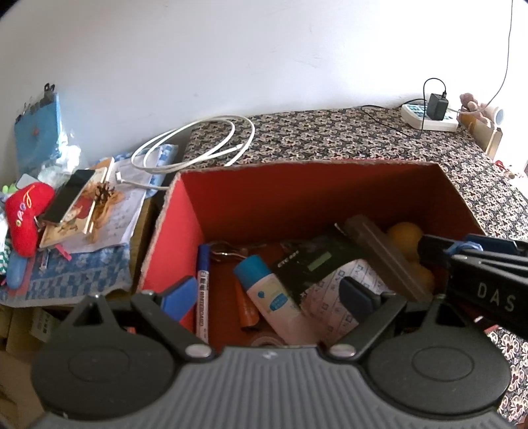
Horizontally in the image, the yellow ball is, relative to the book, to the right.
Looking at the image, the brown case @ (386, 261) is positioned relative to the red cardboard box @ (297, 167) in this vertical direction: down.
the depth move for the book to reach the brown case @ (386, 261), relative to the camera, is closer
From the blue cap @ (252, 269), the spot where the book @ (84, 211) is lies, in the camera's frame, 340 millimetres left, 70 millimetres up and 114 millimetres forward.
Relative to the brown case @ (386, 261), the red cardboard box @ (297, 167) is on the left in the image.
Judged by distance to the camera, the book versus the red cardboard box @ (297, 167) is farther.
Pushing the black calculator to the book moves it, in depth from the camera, farther
